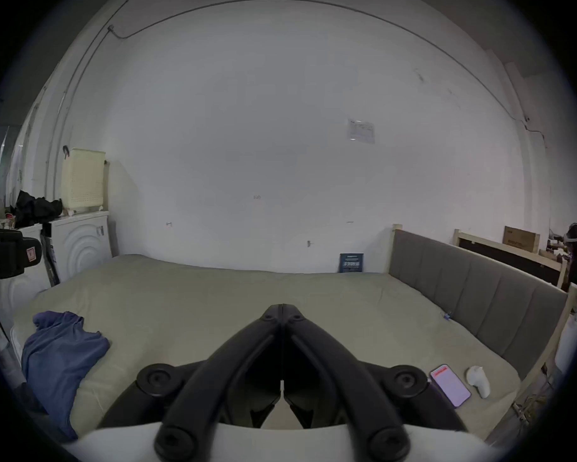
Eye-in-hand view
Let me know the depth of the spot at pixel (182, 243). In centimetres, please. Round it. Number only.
109
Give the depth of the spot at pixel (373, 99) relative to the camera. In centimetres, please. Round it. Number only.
100
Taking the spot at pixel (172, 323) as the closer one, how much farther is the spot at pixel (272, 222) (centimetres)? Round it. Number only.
61
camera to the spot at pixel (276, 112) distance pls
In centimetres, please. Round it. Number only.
99
